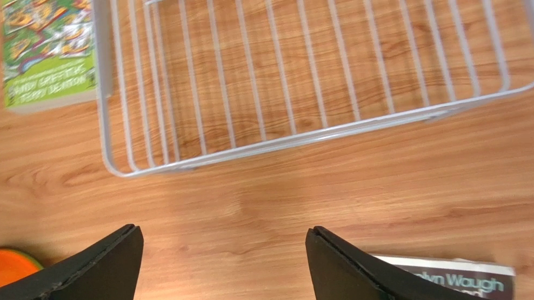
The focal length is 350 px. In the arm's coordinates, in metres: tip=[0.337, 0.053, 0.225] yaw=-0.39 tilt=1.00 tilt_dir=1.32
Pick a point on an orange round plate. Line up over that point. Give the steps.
Orange round plate: at (0, 266)
Going straight down, the gripper lands at: (269, 231)
Gap right in the picture ≈ -0.312 m
Gap up in the picture ≈ -0.040 m
Picture right, in the arm's axes = (cos(yaw), sin(yaw)) = (cos(-0.39), sin(-0.39)) = (0.925, -0.380)
Picture up, in the arm's axes = (-sin(yaw), cos(yaw)) = (0.380, 0.925)
Move = gap right × picture right + gap up × picture up = -0.312 × (0.925, -0.380) + (-0.040) × (0.380, 0.925) = (-0.304, 0.082) m
Goal = tip + move = (0.337, 0.053) + (-0.304, 0.082) = (0.033, 0.135) m
Length of the move = √((-0.304)² + 0.082²) = 0.315 m
Lined up already (within 0.02 m)? 0.315 ≥ 0.02, so no
